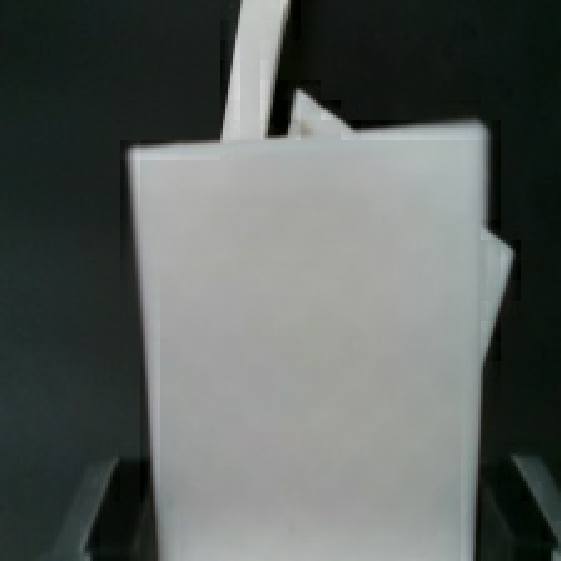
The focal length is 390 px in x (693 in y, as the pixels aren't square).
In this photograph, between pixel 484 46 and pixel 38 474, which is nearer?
pixel 484 46

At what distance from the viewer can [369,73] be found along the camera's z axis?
22.4 cm

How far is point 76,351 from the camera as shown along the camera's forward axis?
0.244 m

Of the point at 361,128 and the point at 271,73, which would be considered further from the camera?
the point at 361,128

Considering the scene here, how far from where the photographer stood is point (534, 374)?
0.786 feet

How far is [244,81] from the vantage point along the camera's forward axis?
0.203 m

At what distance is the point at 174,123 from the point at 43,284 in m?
0.098

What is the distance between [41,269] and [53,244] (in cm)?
1.2

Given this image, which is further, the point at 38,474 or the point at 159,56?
the point at 38,474

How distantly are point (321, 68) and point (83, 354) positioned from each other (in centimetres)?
17.3

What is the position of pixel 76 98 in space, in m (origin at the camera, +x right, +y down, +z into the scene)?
(-0.119, -0.057, 0.228)

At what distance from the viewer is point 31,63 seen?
22.6 centimetres

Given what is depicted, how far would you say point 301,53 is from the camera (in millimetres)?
224

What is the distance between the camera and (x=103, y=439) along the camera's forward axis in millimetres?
250

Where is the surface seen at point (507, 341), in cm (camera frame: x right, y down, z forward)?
(13.3, 2.2, 23.8)

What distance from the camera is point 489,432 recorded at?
0.244m

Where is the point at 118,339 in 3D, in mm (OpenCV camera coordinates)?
(-102, 22, 243)

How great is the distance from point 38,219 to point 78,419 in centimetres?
7.3

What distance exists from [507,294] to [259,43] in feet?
0.542

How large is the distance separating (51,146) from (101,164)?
0.097 ft

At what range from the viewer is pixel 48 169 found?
0.763 ft
